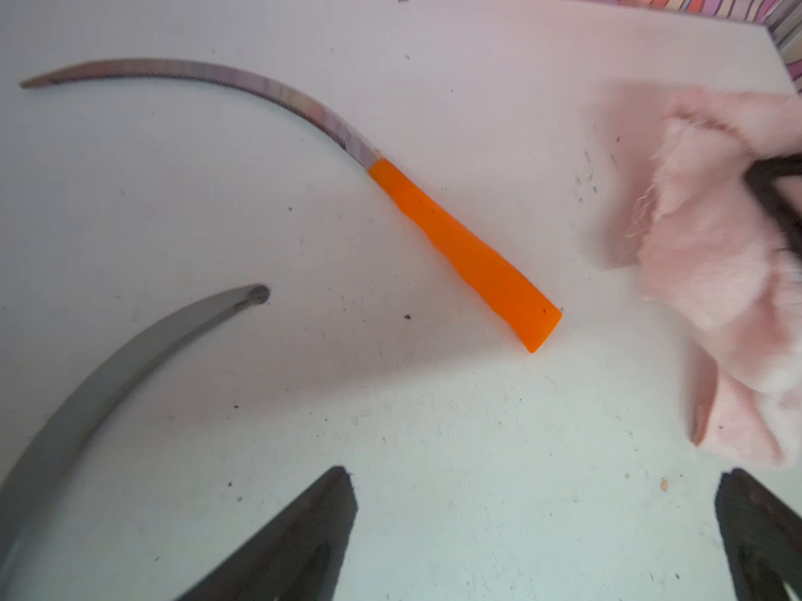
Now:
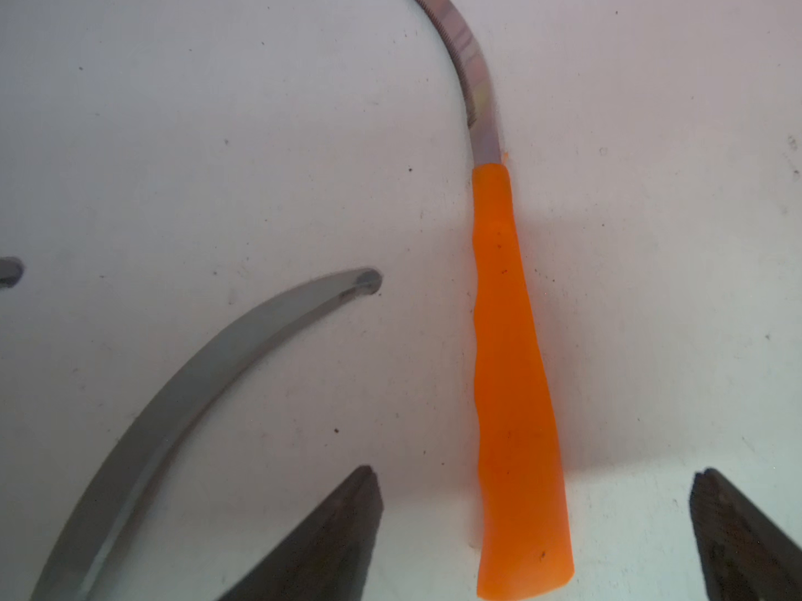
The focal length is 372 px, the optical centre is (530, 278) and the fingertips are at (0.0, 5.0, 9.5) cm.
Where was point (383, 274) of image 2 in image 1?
[270, 288]
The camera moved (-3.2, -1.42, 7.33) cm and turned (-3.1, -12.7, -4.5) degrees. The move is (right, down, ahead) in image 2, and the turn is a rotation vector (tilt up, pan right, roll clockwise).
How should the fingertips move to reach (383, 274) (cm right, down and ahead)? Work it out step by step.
Same point in image 1: (270, 288)
Lens distortion: small, but non-square pixels can throw off triangulation
Estimated depth ≈ 14.9 cm
Right of the camera = (x - centre x) * depth / focal length = (383 - 530) * 14.9 / 372 = -5.9 cm
Down from the camera = (y - centre y) * depth / focal length = (274 - 278) * 14.9 / 372 = -0.2 cm
Offset = (right, down, depth) - fingertips = (-5.9, -0.2, 14.9) - (0.0, 5.0, 9.5) = (-5.9, -5.2, 5.4) cm
Would closing now pinch that exact spot? no
